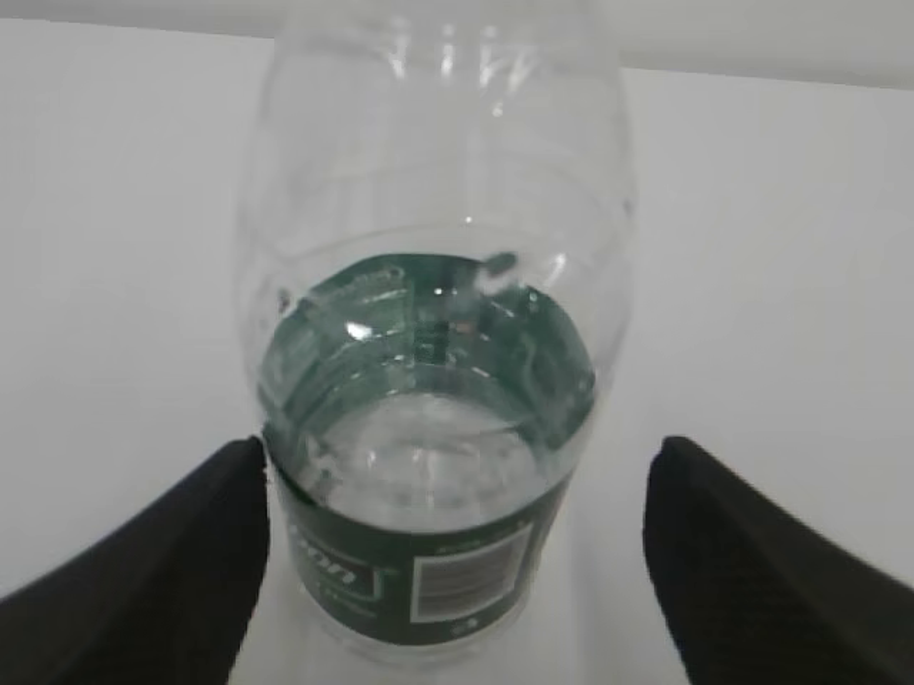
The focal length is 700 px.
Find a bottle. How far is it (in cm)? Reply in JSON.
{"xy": [417, 234], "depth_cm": 27.2}
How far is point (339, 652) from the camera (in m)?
0.17
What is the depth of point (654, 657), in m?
0.17
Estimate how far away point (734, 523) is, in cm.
8.8
